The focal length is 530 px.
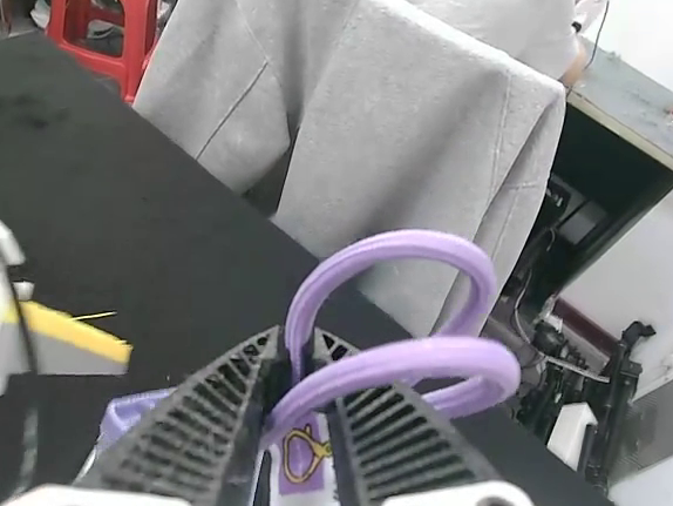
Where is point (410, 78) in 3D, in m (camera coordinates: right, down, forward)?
(0.081, -0.189, 0.573)

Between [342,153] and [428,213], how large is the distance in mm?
124

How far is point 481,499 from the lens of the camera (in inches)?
3.02

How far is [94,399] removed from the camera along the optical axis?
39.5 centimetres

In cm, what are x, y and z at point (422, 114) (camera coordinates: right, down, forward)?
(9.4, -15.1, 57.7)

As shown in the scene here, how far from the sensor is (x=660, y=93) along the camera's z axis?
1.578 m

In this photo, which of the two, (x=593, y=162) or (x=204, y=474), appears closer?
(x=204, y=474)

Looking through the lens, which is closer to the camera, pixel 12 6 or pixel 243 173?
pixel 243 173

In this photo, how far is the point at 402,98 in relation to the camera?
22.69 inches

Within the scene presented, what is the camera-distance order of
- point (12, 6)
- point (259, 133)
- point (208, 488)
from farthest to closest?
point (12, 6)
point (259, 133)
point (208, 488)

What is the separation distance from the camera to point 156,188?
562mm

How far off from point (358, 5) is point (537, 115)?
224mm

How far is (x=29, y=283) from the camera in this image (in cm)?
44.1

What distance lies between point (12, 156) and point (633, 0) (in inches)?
68.53

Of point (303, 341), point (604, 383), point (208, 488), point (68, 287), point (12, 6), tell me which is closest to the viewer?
point (208, 488)

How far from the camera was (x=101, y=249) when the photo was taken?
1.593 feet

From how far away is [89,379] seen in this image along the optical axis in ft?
1.325

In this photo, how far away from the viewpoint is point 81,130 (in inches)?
22.84

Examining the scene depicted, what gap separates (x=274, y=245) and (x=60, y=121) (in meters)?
0.268

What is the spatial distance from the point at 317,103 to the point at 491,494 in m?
0.563

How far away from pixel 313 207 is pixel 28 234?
11.81 inches

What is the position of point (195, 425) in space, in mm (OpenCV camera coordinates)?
(-26, 31, 96)

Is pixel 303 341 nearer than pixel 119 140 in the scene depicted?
Yes
